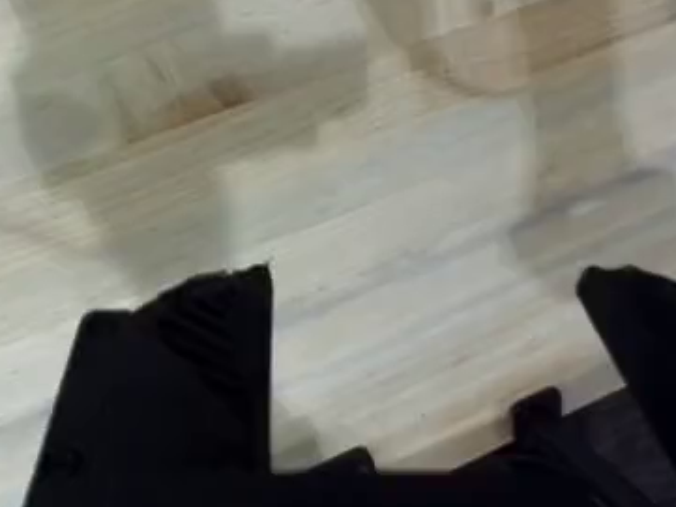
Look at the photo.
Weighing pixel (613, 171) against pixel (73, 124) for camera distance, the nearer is pixel (73, 124).
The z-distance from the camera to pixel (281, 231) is 43.5 centimeters.
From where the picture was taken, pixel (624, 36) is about 47.7 centimeters away.
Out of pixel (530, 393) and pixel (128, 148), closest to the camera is pixel (128, 148).
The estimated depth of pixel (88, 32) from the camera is 34.1 centimeters.
